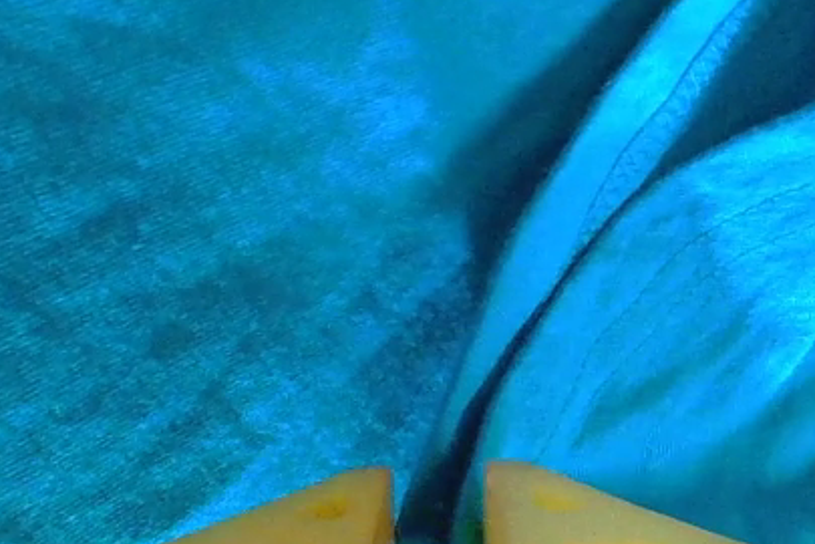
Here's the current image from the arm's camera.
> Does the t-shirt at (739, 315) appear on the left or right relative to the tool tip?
right
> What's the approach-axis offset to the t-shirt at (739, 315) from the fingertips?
0.047 m
